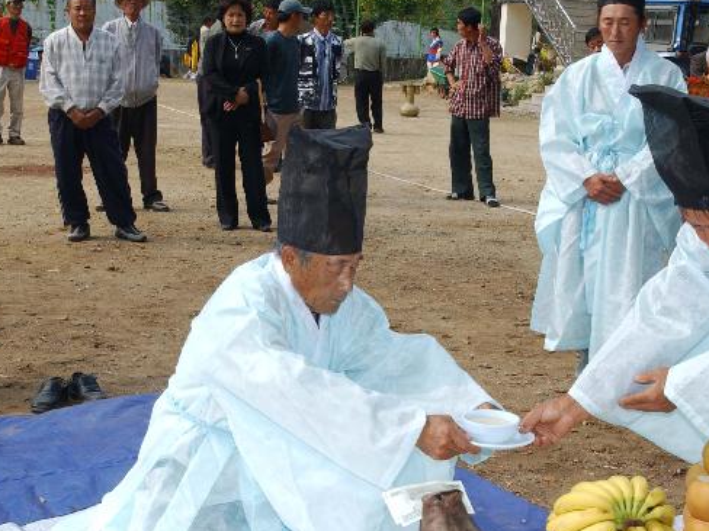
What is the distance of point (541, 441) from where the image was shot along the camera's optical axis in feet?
10.7

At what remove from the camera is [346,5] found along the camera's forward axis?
43.8 m

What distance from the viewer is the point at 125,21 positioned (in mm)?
11521

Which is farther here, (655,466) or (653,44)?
(653,44)

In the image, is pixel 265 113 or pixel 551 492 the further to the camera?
pixel 265 113

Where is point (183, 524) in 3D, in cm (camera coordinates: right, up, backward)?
(-46, -70, -337)

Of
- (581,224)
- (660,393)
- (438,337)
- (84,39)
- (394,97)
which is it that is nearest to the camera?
(660,393)

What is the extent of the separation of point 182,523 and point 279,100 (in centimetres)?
894

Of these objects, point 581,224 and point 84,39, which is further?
point 84,39

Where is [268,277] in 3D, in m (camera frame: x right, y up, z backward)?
(-0.22, -0.03, -3.27)

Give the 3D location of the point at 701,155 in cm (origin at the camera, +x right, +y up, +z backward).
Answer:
(80, 25, -289)

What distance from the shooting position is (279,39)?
38.9 ft

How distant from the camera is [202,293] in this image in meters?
8.80

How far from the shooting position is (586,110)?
631 centimetres

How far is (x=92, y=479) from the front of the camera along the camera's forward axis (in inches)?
201

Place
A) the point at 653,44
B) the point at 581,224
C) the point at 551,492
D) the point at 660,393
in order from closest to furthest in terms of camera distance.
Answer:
the point at 660,393 < the point at 551,492 < the point at 581,224 < the point at 653,44

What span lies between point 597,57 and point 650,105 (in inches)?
134

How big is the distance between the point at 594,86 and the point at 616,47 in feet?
0.71

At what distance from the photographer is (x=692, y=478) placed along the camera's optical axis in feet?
9.89

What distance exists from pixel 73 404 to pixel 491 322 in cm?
308

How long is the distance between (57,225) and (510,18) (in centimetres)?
2967

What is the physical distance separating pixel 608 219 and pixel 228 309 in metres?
3.41

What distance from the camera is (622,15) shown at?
6122 mm
